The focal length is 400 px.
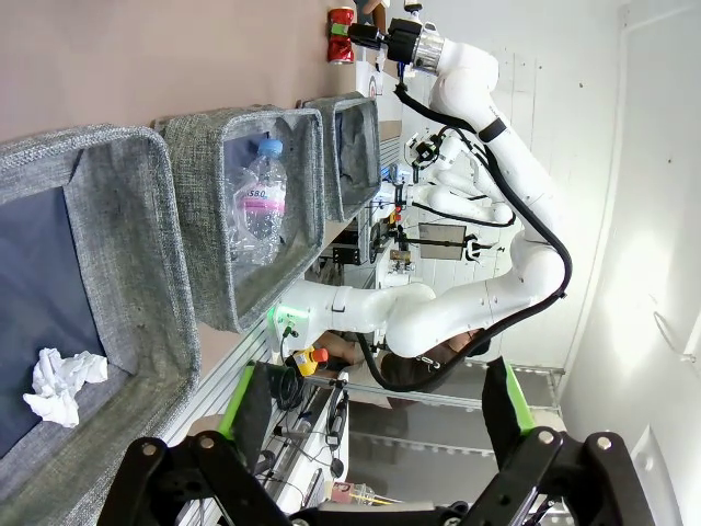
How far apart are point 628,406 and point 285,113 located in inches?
118.07

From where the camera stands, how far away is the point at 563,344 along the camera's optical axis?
354.3cm

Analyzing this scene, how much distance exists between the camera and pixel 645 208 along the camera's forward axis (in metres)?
2.313

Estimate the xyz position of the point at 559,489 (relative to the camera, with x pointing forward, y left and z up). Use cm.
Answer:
(8.8, -5.7, -6.1)

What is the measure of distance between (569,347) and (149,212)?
4.088 meters

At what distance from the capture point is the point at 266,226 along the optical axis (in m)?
0.486

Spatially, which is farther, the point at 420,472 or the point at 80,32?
the point at 420,472

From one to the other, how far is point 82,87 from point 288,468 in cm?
97.6

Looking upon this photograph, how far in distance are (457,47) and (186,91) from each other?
0.563 meters

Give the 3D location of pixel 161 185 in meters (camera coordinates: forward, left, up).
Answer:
(0.251, 0.135, 0.058)

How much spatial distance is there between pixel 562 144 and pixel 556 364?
2181 millimetres

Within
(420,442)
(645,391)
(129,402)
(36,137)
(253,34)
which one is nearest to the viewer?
(36,137)

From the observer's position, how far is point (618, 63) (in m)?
2.471

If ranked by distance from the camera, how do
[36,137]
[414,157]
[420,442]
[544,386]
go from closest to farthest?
[36,137] < [414,157] < [420,442] < [544,386]

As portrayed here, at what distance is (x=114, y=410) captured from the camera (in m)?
0.286

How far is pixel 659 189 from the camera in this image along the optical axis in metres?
2.109

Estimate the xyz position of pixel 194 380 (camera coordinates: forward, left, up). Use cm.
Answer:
(31.2, 13.8, -9.6)

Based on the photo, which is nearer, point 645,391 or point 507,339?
point 645,391

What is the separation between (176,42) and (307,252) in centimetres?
36.0

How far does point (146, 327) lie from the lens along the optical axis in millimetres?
318

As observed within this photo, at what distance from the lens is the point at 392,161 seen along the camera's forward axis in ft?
8.006

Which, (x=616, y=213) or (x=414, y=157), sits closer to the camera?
(x=414, y=157)

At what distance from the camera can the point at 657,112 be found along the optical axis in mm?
2049
